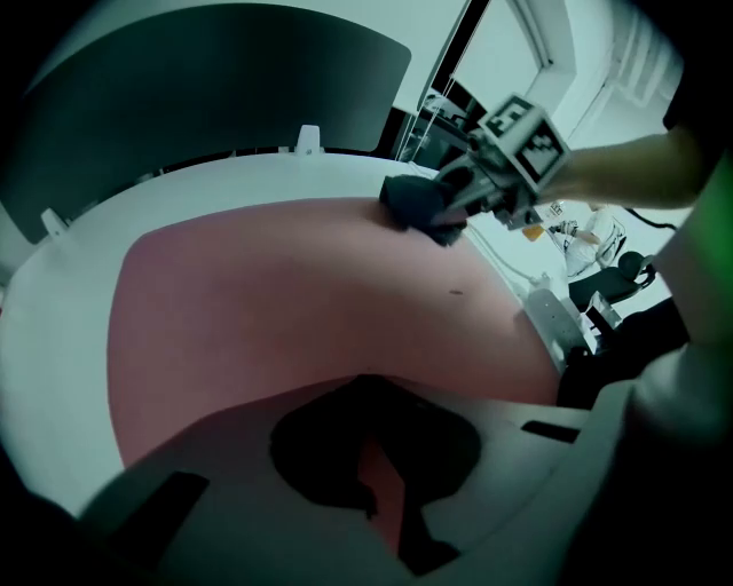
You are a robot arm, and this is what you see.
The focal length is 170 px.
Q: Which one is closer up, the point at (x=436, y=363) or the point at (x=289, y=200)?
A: Of the point at (x=436, y=363) and the point at (x=289, y=200), the camera is closer to the point at (x=436, y=363).
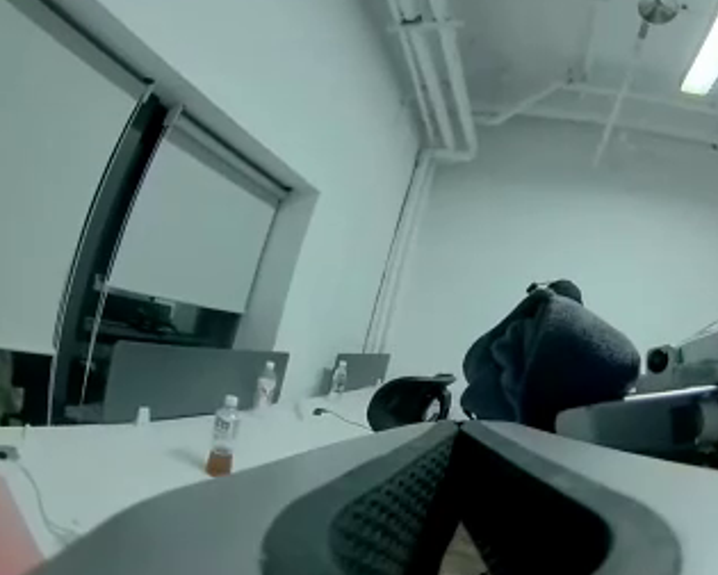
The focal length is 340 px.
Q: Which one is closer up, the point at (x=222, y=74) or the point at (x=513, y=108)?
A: Of the point at (x=222, y=74) and the point at (x=513, y=108), the camera is closer to the point at (x=222, y=74).
